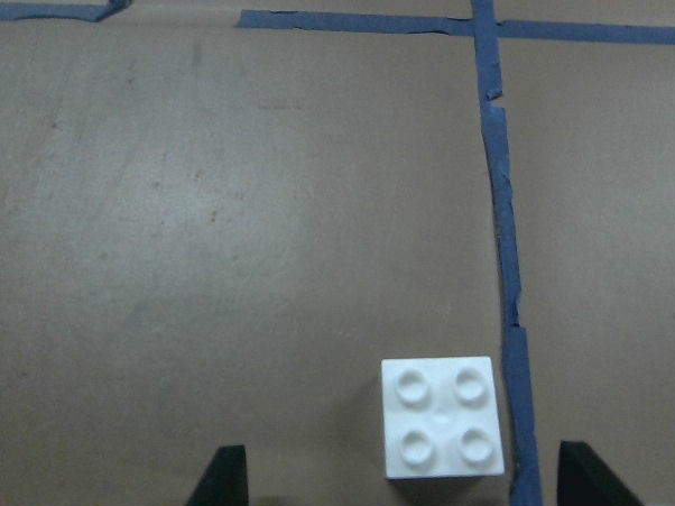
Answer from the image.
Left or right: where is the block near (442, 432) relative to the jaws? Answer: right
